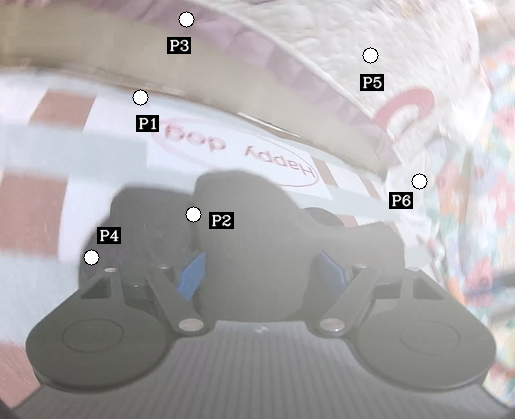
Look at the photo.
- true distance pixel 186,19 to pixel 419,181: 69 centimeters.
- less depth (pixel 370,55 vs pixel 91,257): Pixel 91,257.
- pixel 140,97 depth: 26 centimeters.
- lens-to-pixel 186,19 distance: 22 centimeters.
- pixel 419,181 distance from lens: 59 centimeters.
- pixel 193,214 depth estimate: 20 centimeters.
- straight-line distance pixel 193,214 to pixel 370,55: 38 centimeters.
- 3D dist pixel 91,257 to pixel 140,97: 21 centimeters.
